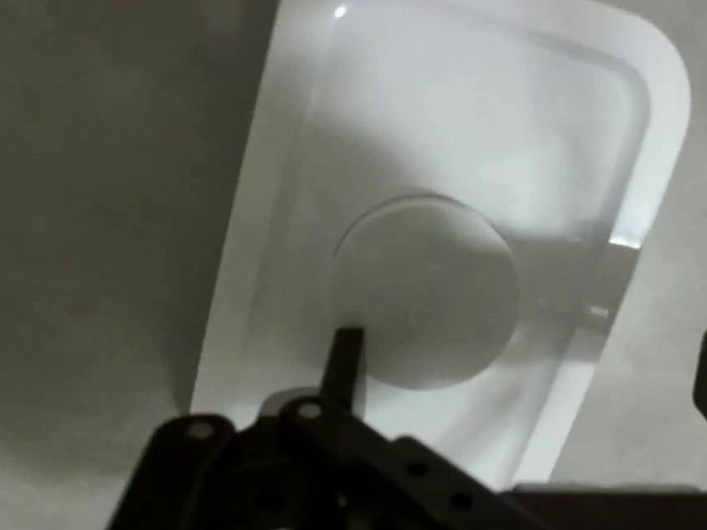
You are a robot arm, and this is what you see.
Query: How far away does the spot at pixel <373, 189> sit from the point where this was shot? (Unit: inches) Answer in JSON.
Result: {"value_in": 6.7}
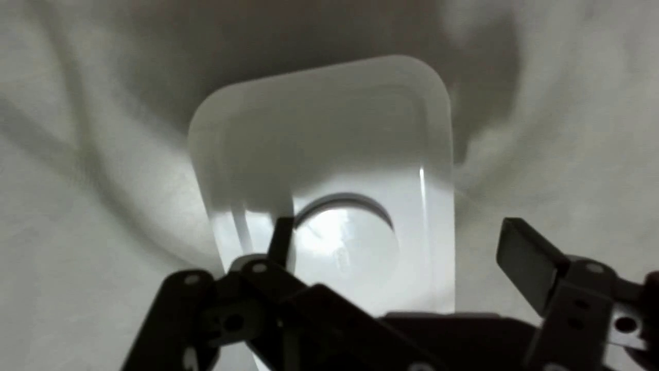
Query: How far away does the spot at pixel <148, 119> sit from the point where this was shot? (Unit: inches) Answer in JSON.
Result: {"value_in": 6.4}
